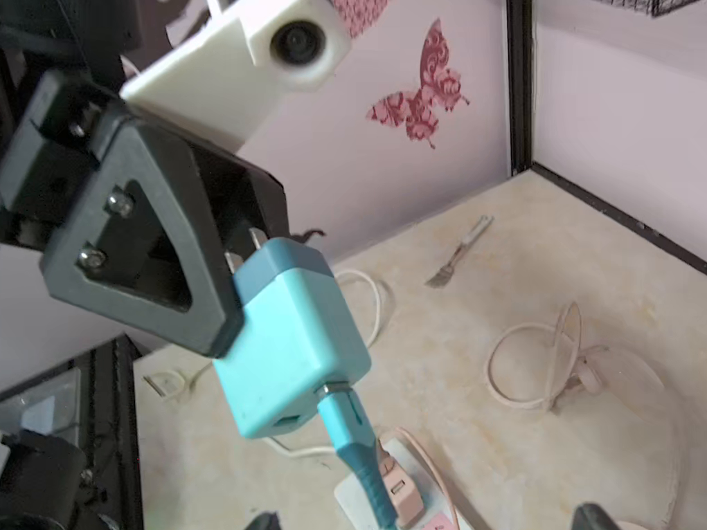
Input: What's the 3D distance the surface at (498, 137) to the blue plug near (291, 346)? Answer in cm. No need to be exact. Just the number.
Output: 80
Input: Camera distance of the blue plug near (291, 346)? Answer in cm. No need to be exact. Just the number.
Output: 14
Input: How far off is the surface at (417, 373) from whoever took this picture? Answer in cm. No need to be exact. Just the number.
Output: 56
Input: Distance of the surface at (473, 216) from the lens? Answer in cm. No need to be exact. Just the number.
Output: 75
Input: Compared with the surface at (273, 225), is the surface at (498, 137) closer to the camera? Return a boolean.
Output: False
